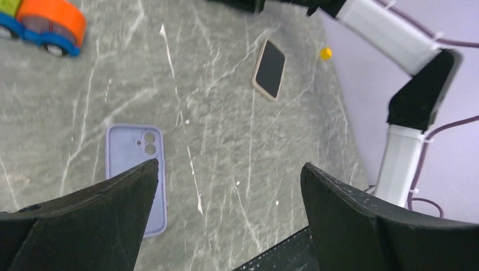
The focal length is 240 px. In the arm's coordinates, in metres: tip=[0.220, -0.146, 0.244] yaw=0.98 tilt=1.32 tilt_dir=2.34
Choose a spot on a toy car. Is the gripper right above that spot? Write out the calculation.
Toy car: at (45, 22)
Where the gripper would land: (122, 197)
Gap right in the image ≈ -0.126 m
Gap up in the image ≈ 0.175 m
Image right, in the arm's axes = (cos(yaw), sin(yaw)) = (cos(0.98), sin(0.98)) = (0.557, 0.830)
Image up, in the arm's axes = (-sin(yaw), cos(yaw)) = (-0.830, 0.557)
Move = gap right × image right + gap up × image up = -0.126 × (0.557, 0.830) + 0.175 × (-0.830, 0.557) = (-0.215, -0.007) m
Goal = tip + move = (0.220, -0.146) + (-0.215, -0.007) = (0.005, -0.153) m
Length of the move = √((-0.215)² + (-0.007)²) = 0.215 m
Lined up (within 0.02 m)? 0.215 ≥ 0.02, so no
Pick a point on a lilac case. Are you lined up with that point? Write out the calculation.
Lilac case: at (129, 138)
Where the gripper would land: (122, 197)
Gap right in the image ≈ -0.007 m, ignoring height (the point only appears right of the landing spot because of the viewpoint)
Gap up in the image ≈ 0.080 m
Image right, in the arm's axes = (cos(yaw), sin(yaw)) = (cos(0.98), sin(0.98)) = (0.557, 0.830)
Image up, in the arm's axes = (-sin(yaw), cos(yaw)) = (-0.830, 0.557)
Move = gap right × image right + gap up × image up = -0.007 × (0.557, 0.830) + 0.080 × (-0.830, 0.557) = (-0.070, 0.039) m
Goal = tip + move = (0.220, -0.146) + (-0.070, 0.039) = (0.150, -0.107) m
Length of the move = √((-0.070)² + 0.039²) = 0.080 m
Lined up (within 0.02 m)? 0.080 ≥ 0.02, so no
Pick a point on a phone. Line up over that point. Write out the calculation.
Phone: at (266, 79)
Where the gripper would land: (122, 197)
Gap right in the image ≈ 0.256 m
Gap up in the image ≈ 0.280 m
Image right, in the arm's axes = (cos(yaw), sin(yaw)) = (cos(0.98), sin(0.98)) = (0.557, 0.830)
Image up, in the arm's axes = (-sin(yaw), cos(yaw)) = (-0.830, 0.557)
Move = gap right × image right + gap up × image up = 0.256 × (0.557, 0.830) + 0.280 × (-0.830, 0.557) = (-0.090, 0.368) m
Goal = tip + move = (0.220, -0.146) + (-0.090, 0.368) = (0.130, 0.222) m
Length of the move = √((-0.090)² + 0.368²) = 0.379 m
Lined up to begin with (within 0.02 m)? 0.379 ≥ 0.02, so no
